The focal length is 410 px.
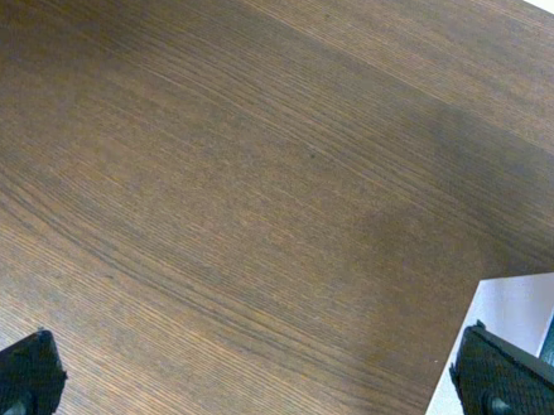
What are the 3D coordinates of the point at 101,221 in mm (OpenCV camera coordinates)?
(-142, 11, 326)

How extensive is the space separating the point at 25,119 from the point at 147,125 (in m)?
0.103

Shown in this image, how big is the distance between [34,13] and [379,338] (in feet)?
1.368

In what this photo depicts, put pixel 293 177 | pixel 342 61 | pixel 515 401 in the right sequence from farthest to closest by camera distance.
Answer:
pixel 342 61 → pixel 293 177 → pixel 515 401

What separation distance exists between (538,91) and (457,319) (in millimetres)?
232

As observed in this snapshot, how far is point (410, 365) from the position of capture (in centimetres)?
32.0

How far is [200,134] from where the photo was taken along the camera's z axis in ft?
1.155

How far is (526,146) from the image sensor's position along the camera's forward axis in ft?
1.236

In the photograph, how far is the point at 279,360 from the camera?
312 millimetres

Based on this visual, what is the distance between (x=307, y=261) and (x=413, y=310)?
3.67 inches

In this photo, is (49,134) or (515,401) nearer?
(515,401)

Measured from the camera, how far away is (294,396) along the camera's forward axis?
1.007ft

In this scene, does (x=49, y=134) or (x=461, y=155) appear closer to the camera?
(x=49, y=134)

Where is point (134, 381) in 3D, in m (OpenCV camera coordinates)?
(-0.106, 0.129, 0.299)

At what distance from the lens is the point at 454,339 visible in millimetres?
328

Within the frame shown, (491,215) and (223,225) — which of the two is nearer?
(223,225)

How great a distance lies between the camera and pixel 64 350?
30.0cm

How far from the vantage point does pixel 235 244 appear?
0.331 meters

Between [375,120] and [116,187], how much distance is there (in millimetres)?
232

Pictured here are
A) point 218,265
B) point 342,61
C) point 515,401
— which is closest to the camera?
point 515,401

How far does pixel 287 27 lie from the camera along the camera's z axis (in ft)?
1.269

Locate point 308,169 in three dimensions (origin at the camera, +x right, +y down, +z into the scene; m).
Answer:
(0.027, -0.032, 0.353)

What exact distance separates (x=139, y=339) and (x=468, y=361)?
0.882 feet
